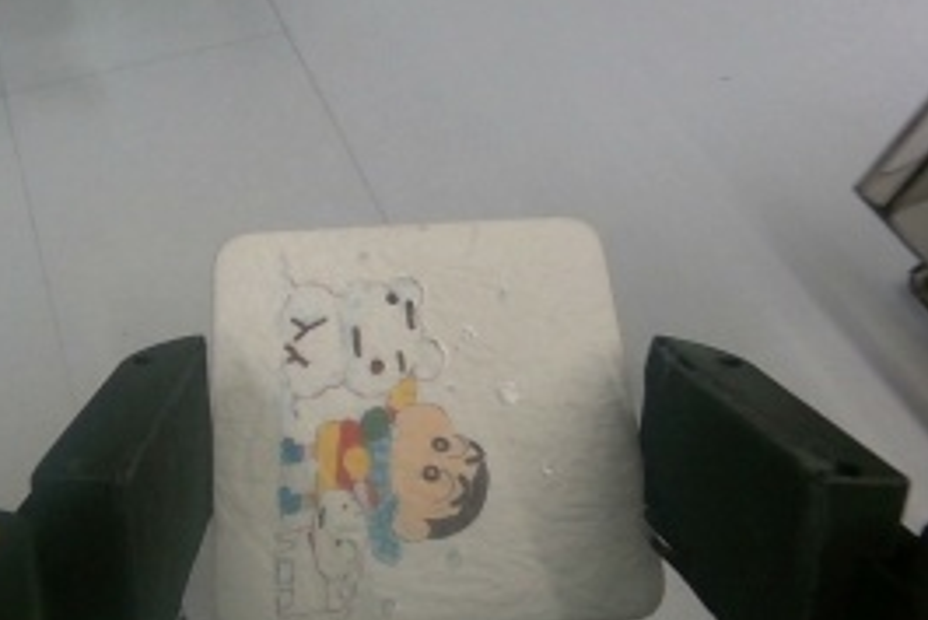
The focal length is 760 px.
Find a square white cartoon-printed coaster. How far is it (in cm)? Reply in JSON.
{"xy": [428, 485], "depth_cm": 8.6}
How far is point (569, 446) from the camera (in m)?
0.088
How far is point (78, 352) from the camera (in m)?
0.190
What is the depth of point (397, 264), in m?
0.095
